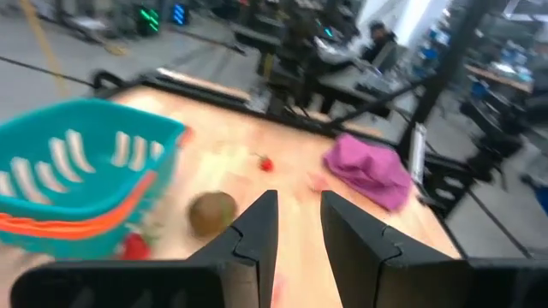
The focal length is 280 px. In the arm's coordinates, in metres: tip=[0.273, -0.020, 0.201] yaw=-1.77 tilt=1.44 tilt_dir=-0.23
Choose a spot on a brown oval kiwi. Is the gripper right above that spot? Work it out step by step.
Brown oval kiwi: at (211, 209)
Going straight down, the gripper lands: below the picture
Gap right in the picture ≈ -0.049 m
Gap up in the picture ≈ 0.185 m
Picture right, in the arm's axes = (cos(yaw), sin(yaw)) = (cos(-1.77), sin(-1.77)) = (-0.198, -0.980)
Picture up, in the arm's axes = (-sin(yaw), cos(yaw)) = (0.980, -0.198)
Move = gap right × picture right + gap up × picture up = -0.049 × (-0.198, -0.980) + 0.185 × (0.980, -0.198) = (0.191, 0.011) m
Goal = tip + move = (0.273, -0.020) + (0.191, 0.011) = (0.464, -0.009) m
Length of the move = √(0.191² + 0.011²) = 0.191 m
Lined up (within 0.02 m)? 0.191 ≥ 0.02, so no
